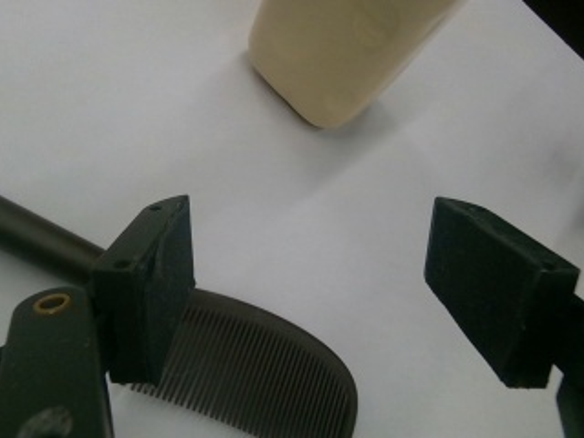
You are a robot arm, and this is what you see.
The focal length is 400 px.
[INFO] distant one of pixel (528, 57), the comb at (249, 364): pixel (528, 57)
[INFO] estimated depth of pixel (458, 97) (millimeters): 339
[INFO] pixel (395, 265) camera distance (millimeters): 239
